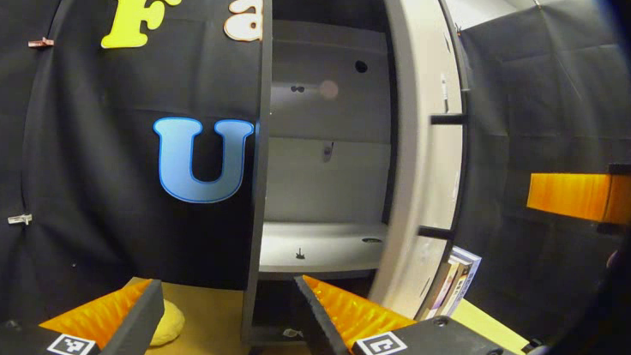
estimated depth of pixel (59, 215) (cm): 63.5
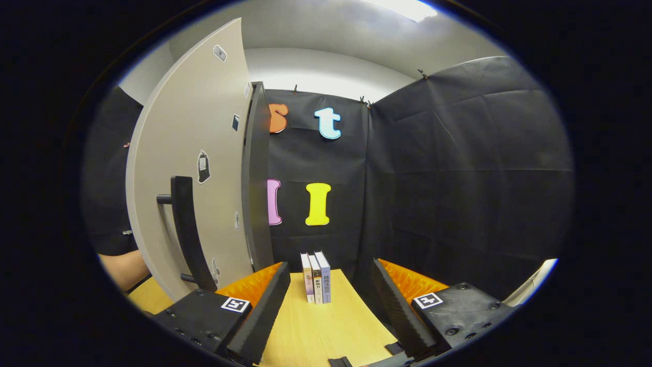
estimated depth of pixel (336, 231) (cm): 112.4
